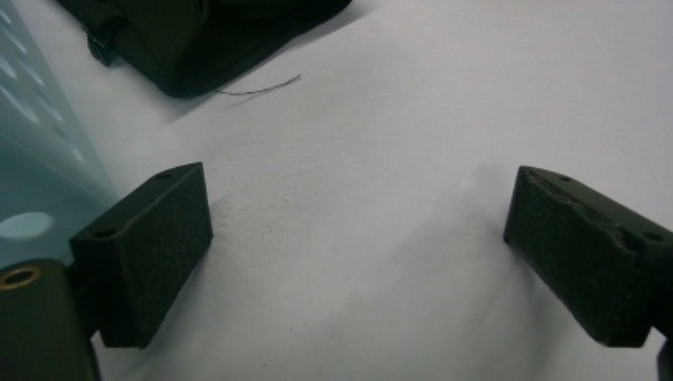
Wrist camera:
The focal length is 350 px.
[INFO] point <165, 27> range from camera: 113mm
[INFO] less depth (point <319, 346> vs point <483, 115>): Point <319, 346>
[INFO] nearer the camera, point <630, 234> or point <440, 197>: Point <630, 234>
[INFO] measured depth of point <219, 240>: 99mm
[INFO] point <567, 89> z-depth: 126mm
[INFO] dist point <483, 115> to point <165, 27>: 111mm
